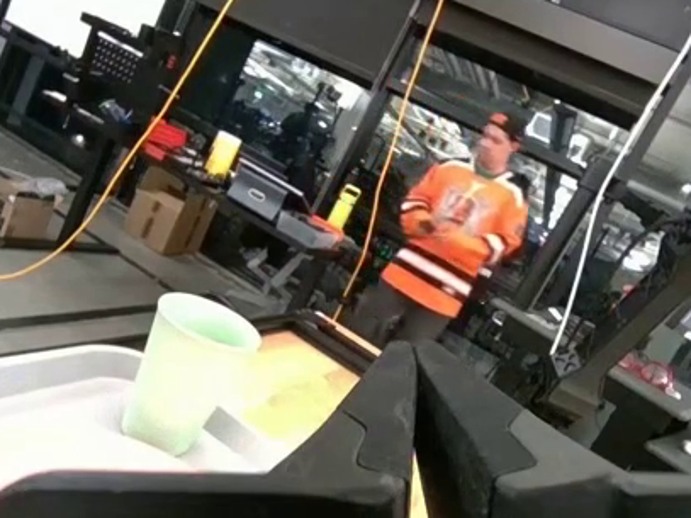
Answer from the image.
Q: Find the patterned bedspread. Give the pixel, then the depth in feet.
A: The camera can't see the patterned bedspread from here.
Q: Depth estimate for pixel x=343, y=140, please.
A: 11.5 ft.
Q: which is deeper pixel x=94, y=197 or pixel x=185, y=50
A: Pixel x=94, y=197.
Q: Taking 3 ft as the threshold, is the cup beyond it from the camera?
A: No.
